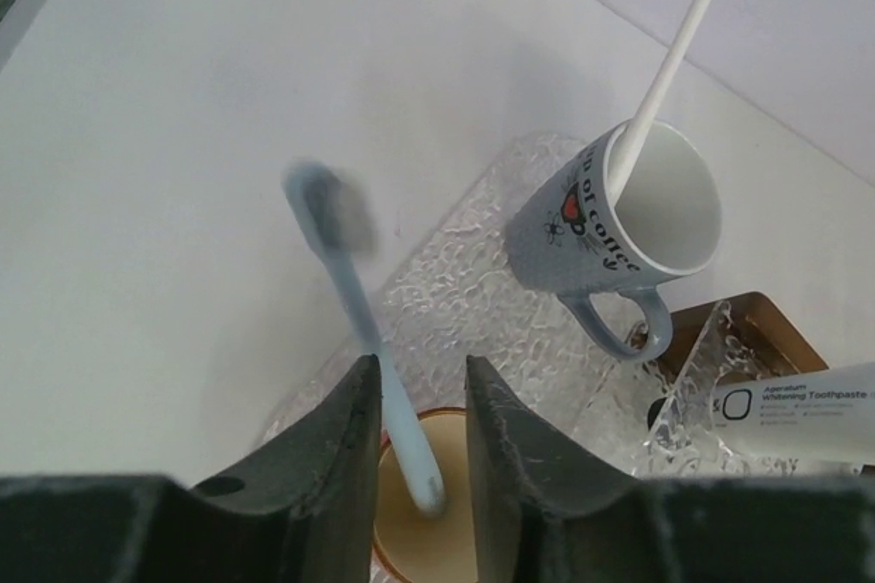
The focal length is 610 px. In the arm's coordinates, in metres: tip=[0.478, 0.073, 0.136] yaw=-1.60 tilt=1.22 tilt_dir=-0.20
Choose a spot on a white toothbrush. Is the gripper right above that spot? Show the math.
White toothbrush: pixel (333, 220)
Spot straight below the gripper: (306, 418)
Gap right in the picture ≈ 0.006 m
Gap up in the picture ≈ 0.090 m
Picture right, in the arm's axes = (cos(yaw), sin(yaw)) = (cos(-1.60), sin(-1.60)) = (-0.029, -1.000)
Picture up, in the arm's axes = (-sin(yaw), cos(yaw)) = (1.000, -0.029)
Move = gap right * picture right + gap up * picture up = 0.006 * (-0.029, -1.000) + 0.090 * (1.000, -0.029) = (0.090, -0.009) m
Target = tip + move = (0.478, 0.073) + (0.090, -0.009) = (0.568, 0.064) m
Distance to move = sqrt(0.090^2 + (-0.009)^2) = 0.090 m
Lined up (within 0.02 m)? 0.090 >= 0.02, so no
